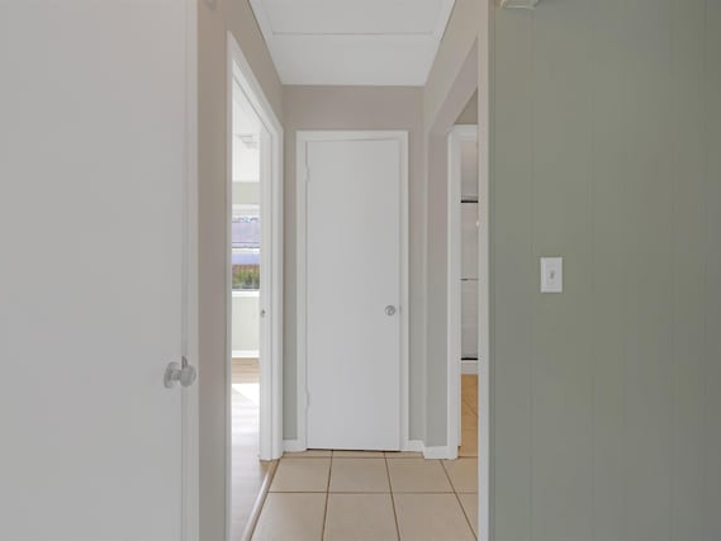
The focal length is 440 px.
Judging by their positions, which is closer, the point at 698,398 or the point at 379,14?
the point at 698,398

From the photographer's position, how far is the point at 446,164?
2865 millimetres

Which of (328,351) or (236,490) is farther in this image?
(328,351)

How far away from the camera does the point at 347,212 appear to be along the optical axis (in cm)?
293

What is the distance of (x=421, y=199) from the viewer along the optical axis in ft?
9.63

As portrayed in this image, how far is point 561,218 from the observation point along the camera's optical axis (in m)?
1.46

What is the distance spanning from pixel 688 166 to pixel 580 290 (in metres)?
0.54

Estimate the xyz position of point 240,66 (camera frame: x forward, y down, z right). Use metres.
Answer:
(1.82, -0.84, -0.50)

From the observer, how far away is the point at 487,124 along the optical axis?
1.46m

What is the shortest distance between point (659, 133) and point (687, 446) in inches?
40.6

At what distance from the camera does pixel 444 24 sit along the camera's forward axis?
2.16 metres

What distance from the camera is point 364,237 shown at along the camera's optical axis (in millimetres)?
2923

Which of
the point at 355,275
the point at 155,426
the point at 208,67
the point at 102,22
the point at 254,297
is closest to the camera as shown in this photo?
the point at 102,22

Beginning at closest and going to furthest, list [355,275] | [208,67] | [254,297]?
[208,67], [355,275], [254,297]

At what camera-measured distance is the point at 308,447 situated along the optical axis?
2942 millimetres

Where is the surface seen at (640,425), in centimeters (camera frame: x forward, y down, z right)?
(147, 51, 92)

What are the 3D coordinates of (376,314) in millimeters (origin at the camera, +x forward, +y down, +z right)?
(2938, 293, 108)

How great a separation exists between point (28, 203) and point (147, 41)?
54 centimetres

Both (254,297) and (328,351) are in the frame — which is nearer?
(328,351)

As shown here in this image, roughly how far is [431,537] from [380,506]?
34 cm

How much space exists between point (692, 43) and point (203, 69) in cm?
159

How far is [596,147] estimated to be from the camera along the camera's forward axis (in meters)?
1.47

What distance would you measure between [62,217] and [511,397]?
1320 mm
